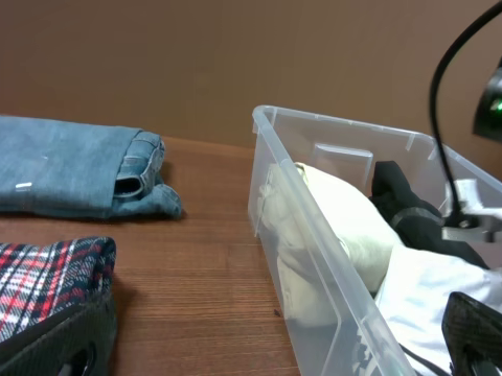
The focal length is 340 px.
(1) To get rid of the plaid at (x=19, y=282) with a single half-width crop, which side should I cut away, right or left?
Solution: Left
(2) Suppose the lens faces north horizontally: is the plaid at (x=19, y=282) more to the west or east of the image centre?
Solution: West
